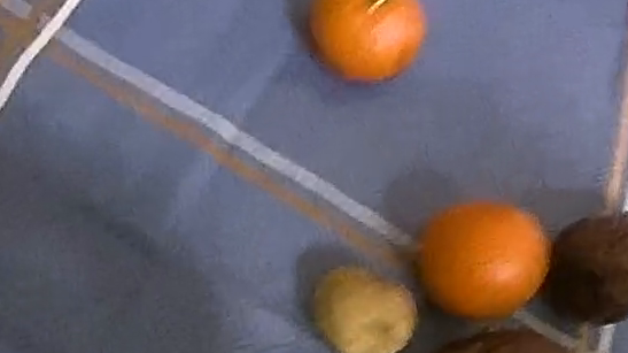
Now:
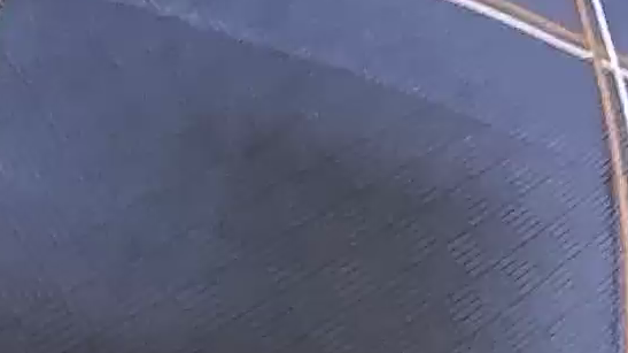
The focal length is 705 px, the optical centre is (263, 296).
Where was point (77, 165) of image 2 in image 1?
out of view
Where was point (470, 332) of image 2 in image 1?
[520, 31]
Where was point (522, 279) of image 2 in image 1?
[560, 24]
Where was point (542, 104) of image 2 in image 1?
out of view
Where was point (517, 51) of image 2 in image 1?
out of view
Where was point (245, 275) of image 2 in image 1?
out of view
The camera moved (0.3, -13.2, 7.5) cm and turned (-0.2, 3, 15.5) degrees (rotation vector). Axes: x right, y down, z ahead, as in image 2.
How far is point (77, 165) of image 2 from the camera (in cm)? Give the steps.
Match in image 1: out of view, so can't triangulate
Depth by eye ≈ 16.2 cm
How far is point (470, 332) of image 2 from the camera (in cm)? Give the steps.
Match in image 1: (520, 31)
Lens distortion: too large to triangulate
Depth by eye ≈ 17.2 cm
